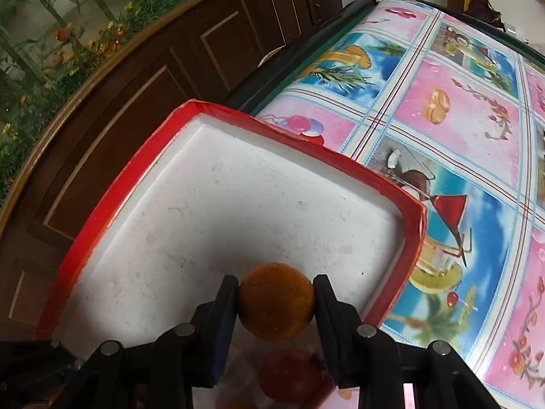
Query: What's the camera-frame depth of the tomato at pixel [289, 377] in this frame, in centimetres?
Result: 10.8 cm.
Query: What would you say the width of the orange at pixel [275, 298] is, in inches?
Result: 1.3 in.
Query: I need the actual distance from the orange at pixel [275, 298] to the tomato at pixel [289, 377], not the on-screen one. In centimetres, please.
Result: 4.5 cm.
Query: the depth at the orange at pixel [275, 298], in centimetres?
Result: 10.3 cm.
